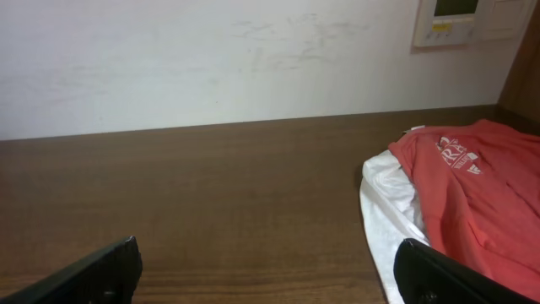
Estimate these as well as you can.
Q1. Give the lateral move that would center the gripper on the fabric at 471,165. Report lengths in centimetres.
A1. right by 29.9

Q2. how far away is the fabric at 471,165 from the camera in this shot
Report lengths in centimetres. Number only.
A2. 40.0

